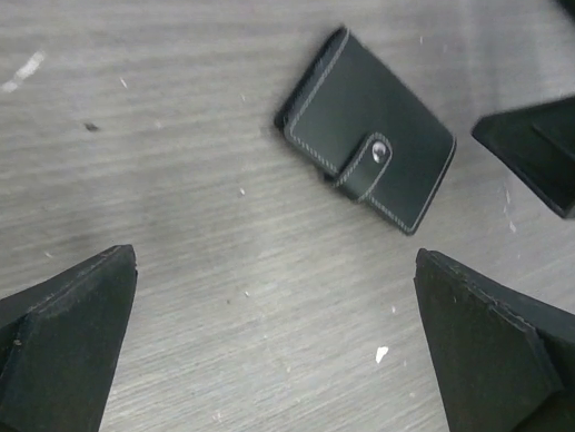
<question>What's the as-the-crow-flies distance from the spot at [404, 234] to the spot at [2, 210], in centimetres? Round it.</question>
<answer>21 cm</answer>
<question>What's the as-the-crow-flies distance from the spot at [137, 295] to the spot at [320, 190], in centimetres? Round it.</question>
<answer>11 cm</answer>
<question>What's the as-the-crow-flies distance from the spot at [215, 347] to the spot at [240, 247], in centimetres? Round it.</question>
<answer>5 cm</answer>
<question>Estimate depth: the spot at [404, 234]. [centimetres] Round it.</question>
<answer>29 cm</answer>
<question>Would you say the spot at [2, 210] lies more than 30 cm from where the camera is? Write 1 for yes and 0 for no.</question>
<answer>0</answer>
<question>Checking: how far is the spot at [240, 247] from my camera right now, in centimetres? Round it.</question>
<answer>25 cm</answer>
